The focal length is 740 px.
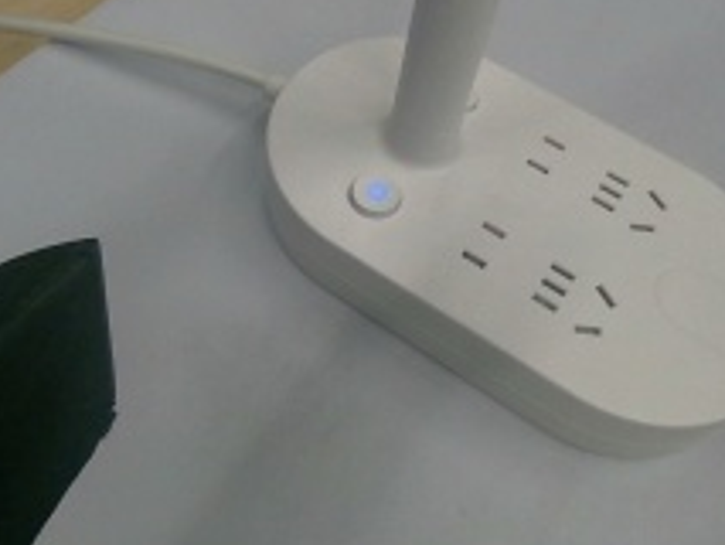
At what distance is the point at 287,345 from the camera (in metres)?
0.23

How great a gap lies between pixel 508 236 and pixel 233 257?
9.1 cm

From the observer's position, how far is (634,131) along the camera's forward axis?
0.29 m

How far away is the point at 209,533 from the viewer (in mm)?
207

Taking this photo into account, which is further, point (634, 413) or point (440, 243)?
point (440, 243)

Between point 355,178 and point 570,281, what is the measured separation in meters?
0.07

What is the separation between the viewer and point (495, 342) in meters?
0.21

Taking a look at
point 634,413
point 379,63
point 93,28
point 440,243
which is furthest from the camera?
point 93,28

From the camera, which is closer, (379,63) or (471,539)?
(471,539)

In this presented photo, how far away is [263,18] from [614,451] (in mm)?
214

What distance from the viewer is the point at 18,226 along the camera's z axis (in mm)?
247

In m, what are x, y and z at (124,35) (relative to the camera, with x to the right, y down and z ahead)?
(-0.091, -0.091, 0.278)

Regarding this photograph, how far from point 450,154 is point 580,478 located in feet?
0.35

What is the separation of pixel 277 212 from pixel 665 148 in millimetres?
161

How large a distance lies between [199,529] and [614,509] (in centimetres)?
12.0

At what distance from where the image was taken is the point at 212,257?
0.813ft

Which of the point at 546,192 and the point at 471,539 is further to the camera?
the point at 546,192

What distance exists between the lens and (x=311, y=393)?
0.23 m

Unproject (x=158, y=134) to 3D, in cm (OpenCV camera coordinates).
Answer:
(-7.5, -5.1, 27.0)

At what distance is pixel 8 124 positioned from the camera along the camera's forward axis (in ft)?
0.87

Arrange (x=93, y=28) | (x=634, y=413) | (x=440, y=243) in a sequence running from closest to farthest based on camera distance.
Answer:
(x=634, y=413) → (x=440, y=243) → (x=93, y=28)

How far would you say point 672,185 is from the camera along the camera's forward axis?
24.4cm

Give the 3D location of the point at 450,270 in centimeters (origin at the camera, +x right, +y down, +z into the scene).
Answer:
(2.6, -0.1, 22.0)
